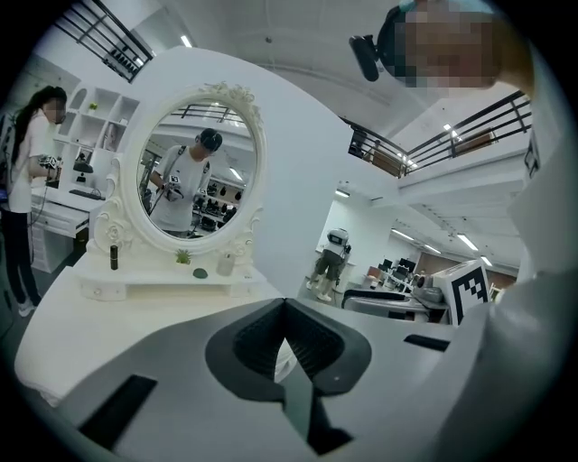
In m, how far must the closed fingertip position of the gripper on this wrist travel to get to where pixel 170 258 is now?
0.500

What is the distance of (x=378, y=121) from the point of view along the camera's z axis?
124.05 inches

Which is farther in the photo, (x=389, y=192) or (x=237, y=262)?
(x=389, y=192)

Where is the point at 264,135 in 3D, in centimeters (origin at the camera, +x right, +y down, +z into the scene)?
(-9.8, -41.8, 52.4)

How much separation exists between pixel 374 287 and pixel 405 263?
6.641 ft

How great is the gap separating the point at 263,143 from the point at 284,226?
0.507 metres

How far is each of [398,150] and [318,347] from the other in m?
4.146

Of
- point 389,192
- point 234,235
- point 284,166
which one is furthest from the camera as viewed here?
point 389,192

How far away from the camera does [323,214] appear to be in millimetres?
942

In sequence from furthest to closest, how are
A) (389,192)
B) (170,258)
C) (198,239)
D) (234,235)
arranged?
(389,192) → (234,235) → (198,239) → (170,258)

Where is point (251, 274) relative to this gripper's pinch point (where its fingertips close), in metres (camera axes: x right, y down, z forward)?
(-0.174, 0.154, 0.508)

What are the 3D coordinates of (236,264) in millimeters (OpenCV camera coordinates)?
(-243, 163, 626)

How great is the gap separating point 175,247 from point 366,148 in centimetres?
365.5

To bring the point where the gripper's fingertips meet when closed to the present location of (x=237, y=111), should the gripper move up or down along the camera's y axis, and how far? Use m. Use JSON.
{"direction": "up", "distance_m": 0.539}

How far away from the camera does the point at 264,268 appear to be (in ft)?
2.937

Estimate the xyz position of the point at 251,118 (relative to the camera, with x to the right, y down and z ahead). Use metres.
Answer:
(-0.149, -0.478, 0.474)

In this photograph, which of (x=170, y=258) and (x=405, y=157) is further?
(x=405, y=157)

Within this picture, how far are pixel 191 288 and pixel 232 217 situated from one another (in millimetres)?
348

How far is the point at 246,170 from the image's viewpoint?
0.571 m

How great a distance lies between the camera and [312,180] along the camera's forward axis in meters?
0.889

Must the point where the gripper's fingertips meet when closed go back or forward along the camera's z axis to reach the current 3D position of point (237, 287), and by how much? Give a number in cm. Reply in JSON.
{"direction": "forward", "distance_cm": 42.3}

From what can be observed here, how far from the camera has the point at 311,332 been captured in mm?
70

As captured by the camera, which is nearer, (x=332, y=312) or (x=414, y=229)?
(x=332, y=312)

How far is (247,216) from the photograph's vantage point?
602 millimetres

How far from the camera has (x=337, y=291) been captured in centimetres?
306.2

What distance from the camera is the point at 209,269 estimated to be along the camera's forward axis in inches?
19.91

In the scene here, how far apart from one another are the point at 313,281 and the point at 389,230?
9.722 ft
